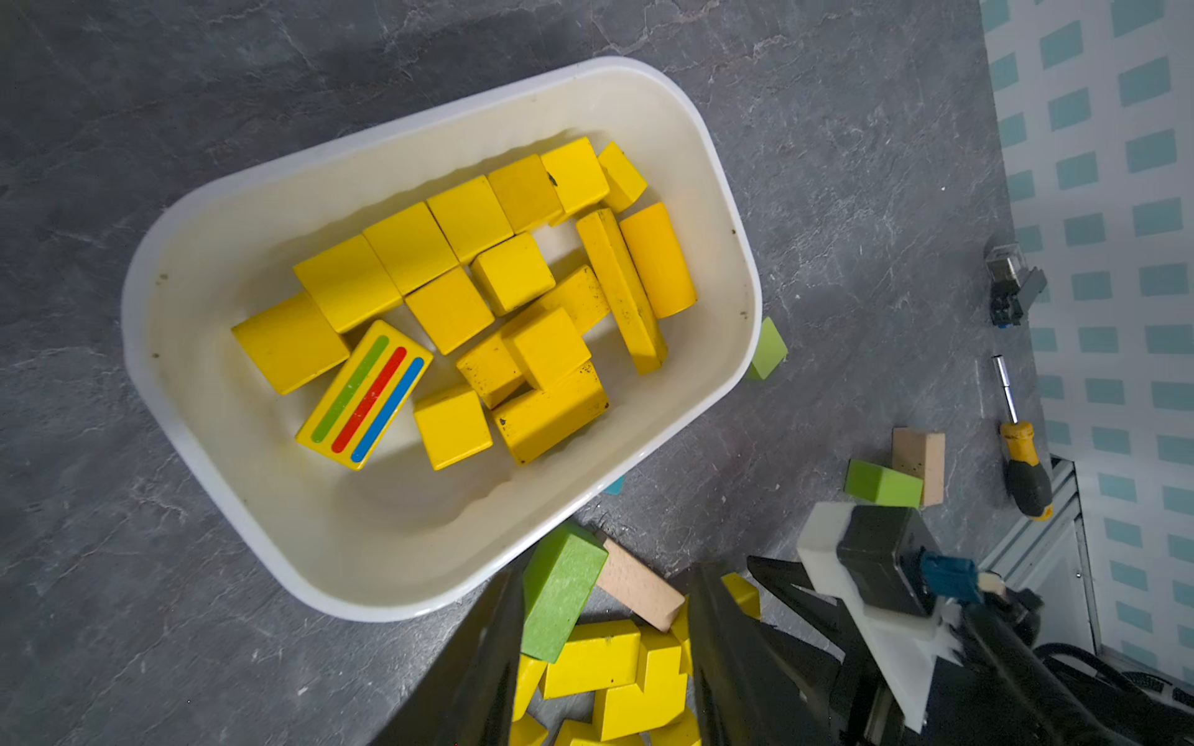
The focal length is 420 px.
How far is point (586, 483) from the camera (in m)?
0.190
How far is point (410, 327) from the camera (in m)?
0.210
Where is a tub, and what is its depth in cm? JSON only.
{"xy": [414, 582], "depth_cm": 17.1}
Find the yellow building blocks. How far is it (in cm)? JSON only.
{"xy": [511, 278], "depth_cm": 20.5}
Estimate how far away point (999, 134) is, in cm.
48.9
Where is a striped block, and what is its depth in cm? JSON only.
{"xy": [365, 395], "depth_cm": 18.0}
